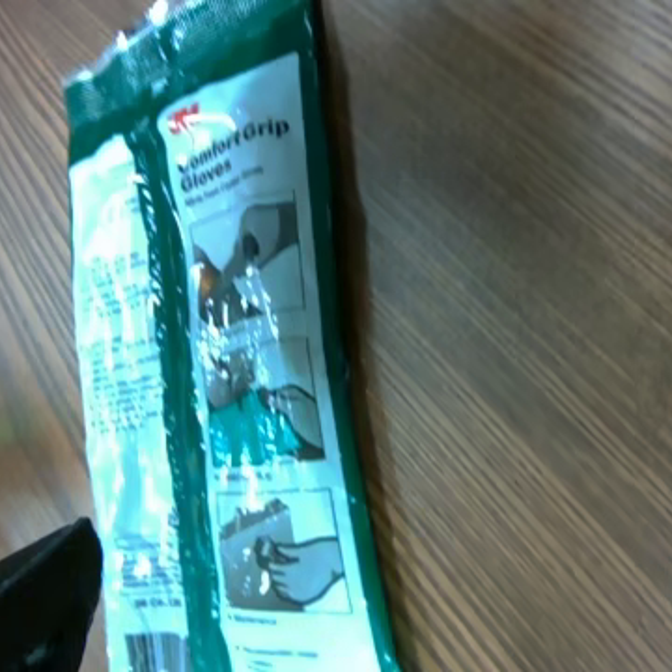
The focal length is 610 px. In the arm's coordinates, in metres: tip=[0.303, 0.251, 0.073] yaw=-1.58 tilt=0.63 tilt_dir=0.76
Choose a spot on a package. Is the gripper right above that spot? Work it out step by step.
Package: pixel (243, 590)
Spot straight below the gripper: (527, 462)
Error right in the image ≈ -0.093 m
Error up in the image ≈ -0.050 m
Image right, in the arm's axes = (cos(yaw), sin(yaw)) = (cos(-1.58), sin(-1.58)) = (-0.009, -1.000)
Image up, in the arm's axes = (-sin(yaw), cos(yaw)) = (1.000, -0.009)
Move = error right * image right + error up * image up = -0.093 * (-0.009, -1.000) + (-0.050) * (1.000, -0.009) = (-0.049, 0.093) m
Goal = tip + move = (0.303, 0.251) + (-0.049, 0.093) = (0.254, 0.344) m
Length of the move = sqrt((-0.049)^2 + 0.093^2) = 0.105 m
Lined up (within 0.02 m)? 0.105 >= 0.02, so no
